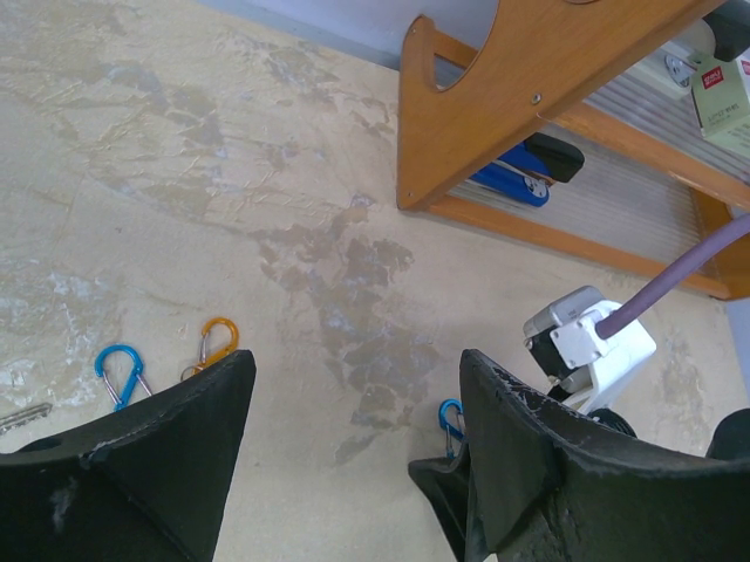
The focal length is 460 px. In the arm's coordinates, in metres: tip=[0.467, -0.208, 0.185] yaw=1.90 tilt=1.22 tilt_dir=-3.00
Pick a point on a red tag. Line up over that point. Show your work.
Red tag: pixel (711, 76)
Going straight down, the gripper lands at: (242, 401)
Offset right in the image ≈ 0.281 m
Offset up in the image ≈ 0.234 m
Image right, in the arm's axes = (cos(yaw), sin(yaw)) = (cos(1.90), sin(1.90)) = (-0.323, 0.946)
Image up, in the arm's axes = (-sin(yaw), cos(yaw)) = (-0.946, -0.323)
Move = offset right × image right + offset up × image up = 0.281 × (-0.323, 0.946) + 0.234 × (-0.946, -0.323) = (-0.312, 0.190) m
New position = tip + move = (0.467, -0.208) + (-0.312, 0.190) = (0.155, -0.018) m
Distance to move = √((-0.312)² + 0.190²) = 0.365 m
Lined up before the move (within 0.02 m)? 0.365 ≥ 0.02, so no
